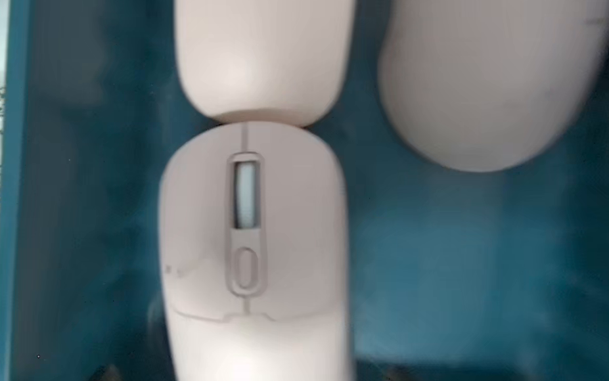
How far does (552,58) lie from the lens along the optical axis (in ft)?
0.395

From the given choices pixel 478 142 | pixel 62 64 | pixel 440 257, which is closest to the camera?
pixel 62 64

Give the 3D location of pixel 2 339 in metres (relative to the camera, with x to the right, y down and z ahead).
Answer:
(-0.072, 0.033, 0.101)

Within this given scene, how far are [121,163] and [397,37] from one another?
0.307ft

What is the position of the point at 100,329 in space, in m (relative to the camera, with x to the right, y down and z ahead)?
(-0.065, 0.041, 0.138)

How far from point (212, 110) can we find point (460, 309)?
105 millimetres

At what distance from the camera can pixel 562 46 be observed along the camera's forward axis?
12.0cm

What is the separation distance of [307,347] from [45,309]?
70 millimetres

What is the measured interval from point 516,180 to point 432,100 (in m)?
0.050

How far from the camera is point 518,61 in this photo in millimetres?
120

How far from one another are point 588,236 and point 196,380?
4.82 inches

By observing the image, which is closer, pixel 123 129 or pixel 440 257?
pixel 123 129

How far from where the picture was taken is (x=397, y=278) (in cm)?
16.2

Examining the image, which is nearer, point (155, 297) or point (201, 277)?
point (201, 277)

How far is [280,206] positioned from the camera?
119mm

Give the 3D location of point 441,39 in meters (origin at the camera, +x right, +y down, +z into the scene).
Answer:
(0.036, -0.038, 0.120)

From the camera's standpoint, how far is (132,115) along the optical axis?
0.474 feet

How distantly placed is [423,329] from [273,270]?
7.1cm

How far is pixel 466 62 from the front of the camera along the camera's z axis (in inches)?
4.75

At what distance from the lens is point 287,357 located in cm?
11.9

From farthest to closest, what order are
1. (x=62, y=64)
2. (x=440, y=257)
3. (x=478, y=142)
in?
(x=440, y=257) → (x=478, y=142) → (x=62, y=64)

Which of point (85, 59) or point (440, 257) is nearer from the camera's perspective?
point (85, 59)

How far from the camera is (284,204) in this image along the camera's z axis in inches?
4.69
